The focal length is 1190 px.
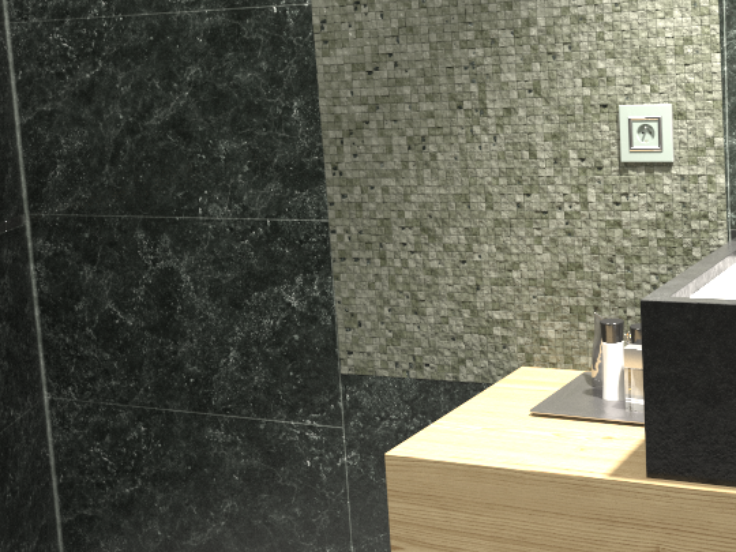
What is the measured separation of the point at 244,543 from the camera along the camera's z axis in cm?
345

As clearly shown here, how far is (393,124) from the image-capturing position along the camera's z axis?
116 inches

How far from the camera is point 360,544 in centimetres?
324

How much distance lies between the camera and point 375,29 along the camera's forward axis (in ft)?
9.57

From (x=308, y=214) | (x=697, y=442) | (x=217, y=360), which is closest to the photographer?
(x=697, y=442)

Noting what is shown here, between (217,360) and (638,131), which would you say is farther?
(217,360)

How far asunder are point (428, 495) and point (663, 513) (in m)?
0.47

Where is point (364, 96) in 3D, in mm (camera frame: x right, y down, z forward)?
(-7, -447, 2969)

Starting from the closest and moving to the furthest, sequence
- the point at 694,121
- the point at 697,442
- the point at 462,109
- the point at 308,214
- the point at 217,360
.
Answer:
1. the point at 697,442
2. the point at 694,121
3. the point at 462,109
4. the point at 308,214
5. the point at 217,360

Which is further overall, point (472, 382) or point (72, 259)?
point (72, 259)

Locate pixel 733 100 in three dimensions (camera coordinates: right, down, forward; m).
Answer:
(0.79, -0.38, 2.48)

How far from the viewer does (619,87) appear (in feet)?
8.57

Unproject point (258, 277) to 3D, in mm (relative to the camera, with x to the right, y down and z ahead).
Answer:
(-285, 1, 3254)

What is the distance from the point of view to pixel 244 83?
3156 millimetres

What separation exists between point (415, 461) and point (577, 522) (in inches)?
13.4

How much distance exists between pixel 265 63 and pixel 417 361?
859 millimetres

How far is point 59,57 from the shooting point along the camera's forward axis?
3.47 meters

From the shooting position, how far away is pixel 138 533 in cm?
366

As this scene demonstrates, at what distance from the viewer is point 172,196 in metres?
3.35

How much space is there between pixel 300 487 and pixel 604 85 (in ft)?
4.59

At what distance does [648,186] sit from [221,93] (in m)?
1.19

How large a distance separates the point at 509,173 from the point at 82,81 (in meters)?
1.32

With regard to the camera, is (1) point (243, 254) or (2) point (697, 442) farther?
(1) point (243, 254)
